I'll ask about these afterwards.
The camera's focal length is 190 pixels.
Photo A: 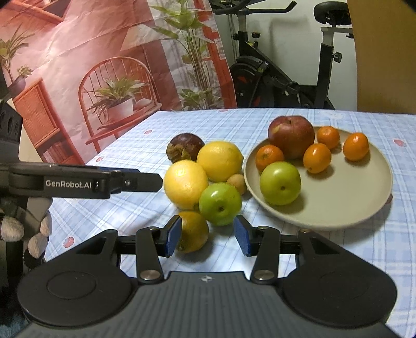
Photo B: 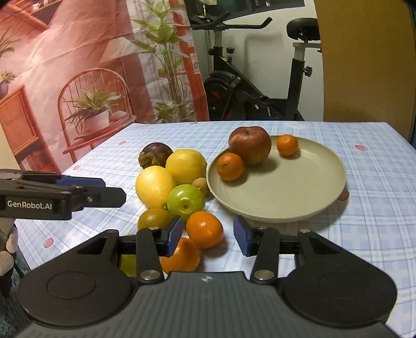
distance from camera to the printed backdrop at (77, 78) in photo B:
28 in
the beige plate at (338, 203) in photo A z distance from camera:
7 in
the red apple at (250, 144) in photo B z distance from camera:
11 in
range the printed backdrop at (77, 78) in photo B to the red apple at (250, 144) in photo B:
37 in
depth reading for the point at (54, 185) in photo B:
5 in
